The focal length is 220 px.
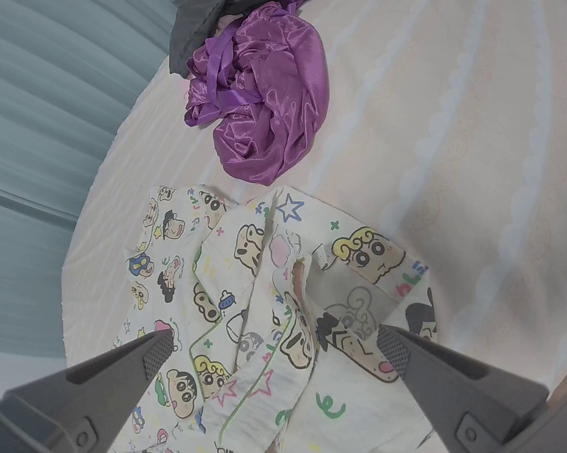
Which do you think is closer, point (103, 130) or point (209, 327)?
point (209, 327)

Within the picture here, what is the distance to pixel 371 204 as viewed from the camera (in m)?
0.15

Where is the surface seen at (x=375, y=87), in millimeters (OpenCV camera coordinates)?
(89, -130, 176)

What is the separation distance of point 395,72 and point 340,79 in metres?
0.06

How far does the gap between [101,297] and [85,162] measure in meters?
1.12

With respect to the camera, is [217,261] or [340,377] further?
[217,261]

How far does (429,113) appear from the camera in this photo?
145 millimetres

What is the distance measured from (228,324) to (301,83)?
0.25 m

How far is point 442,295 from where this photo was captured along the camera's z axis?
11.3 cm

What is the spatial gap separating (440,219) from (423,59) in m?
0.16

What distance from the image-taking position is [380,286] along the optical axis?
0.431ft

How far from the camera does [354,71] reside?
0.19 meters

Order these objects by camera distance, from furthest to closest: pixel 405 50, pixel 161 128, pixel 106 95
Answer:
pixel 106 95 → pixel 161 128 → pixel 405 50

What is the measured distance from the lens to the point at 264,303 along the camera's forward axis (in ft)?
0.58

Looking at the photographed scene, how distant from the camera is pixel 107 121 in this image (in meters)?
0.97

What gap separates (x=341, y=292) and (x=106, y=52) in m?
1.59

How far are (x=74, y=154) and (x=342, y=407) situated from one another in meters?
1.60

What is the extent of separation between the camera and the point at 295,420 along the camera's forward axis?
10.6 cm

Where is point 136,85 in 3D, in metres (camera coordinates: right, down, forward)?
(-0.877, -0.858, 0.996)

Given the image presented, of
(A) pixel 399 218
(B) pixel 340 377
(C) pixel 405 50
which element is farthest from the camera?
(C) pixel 405 50

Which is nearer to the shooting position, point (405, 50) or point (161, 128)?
point (405, 50)

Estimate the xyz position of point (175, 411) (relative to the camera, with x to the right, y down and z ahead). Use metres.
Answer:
(-0.113, 0.200, 0.173)

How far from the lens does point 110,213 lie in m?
0.50
